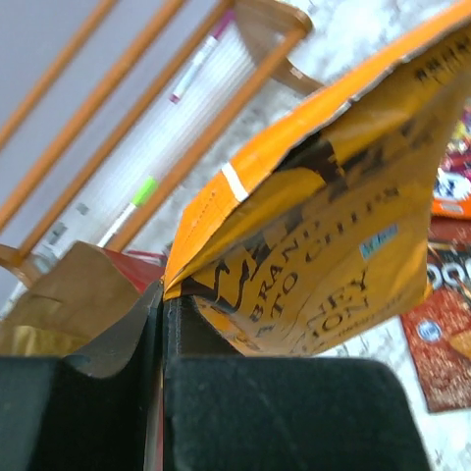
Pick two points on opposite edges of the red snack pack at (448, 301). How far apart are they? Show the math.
Actual span: about 21.9 cm
Opposite edges: (448, 220), (448, 409)
Span in the image = 409 - 220 = 189 px
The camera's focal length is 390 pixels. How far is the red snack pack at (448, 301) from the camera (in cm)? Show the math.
Depth = focal length * actual span / span in the image = 390 * 21.9 / 189 = 45.2 cm
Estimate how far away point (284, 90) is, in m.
0.630
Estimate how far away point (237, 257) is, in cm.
13.1
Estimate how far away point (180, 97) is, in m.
0.513
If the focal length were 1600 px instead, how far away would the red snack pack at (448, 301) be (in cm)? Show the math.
Depth = focal length * actual span / span in the image = 1600 * 21.9 / 189 = 185.4 cm
